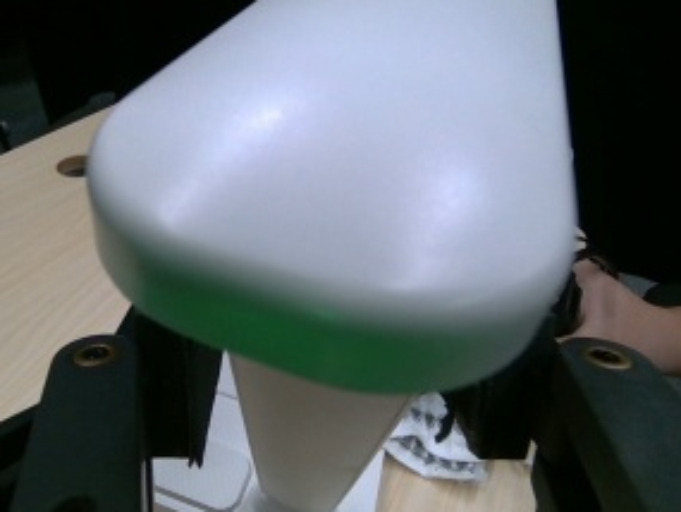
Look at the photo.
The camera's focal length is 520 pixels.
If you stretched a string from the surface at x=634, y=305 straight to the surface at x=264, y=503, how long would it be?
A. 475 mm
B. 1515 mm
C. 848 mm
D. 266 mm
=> D
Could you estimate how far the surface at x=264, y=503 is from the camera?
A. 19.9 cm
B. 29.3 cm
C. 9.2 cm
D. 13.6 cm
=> B
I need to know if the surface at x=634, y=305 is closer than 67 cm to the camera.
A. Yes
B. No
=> A
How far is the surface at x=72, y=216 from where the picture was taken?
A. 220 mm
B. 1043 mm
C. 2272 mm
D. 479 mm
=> D
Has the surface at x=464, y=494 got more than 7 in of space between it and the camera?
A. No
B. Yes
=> B
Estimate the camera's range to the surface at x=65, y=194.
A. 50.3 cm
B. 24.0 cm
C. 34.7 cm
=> A
